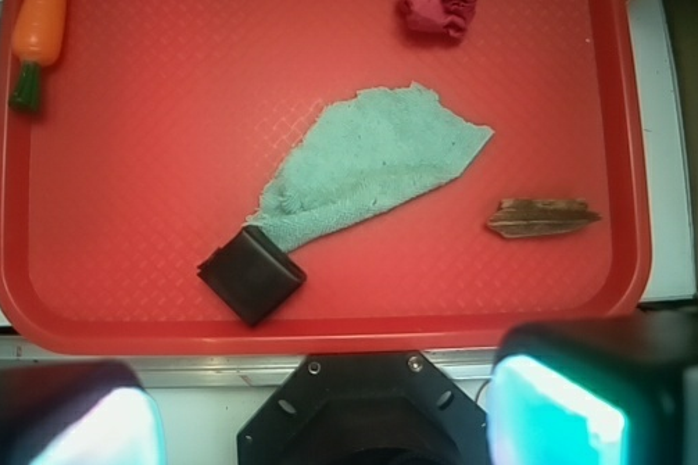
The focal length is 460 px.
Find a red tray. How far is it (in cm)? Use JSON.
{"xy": [231, 14], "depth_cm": 30.0}
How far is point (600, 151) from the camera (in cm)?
29.9
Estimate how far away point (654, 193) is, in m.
0.31
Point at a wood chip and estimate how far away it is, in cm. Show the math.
Position in the image: (521, 218)
Edge pixels: (490, 218), (600, 218)
Size in pixels = 600 - 490 = 110 px
Physical size ≈ 6.9 cm
Depth = focal length * physical size / size in pixels = 460 * 6.9 / 110 = 28.9 cm
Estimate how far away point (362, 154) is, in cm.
29.0
